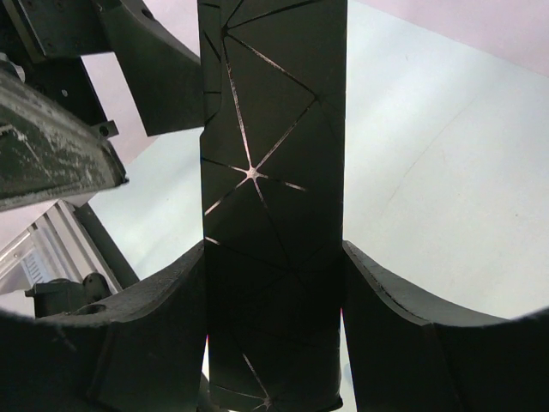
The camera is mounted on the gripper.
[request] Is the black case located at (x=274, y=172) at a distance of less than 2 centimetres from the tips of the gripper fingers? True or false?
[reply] False.
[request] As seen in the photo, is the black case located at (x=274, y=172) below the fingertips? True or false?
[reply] False.
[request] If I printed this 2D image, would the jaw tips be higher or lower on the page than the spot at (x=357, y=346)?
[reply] Higher.
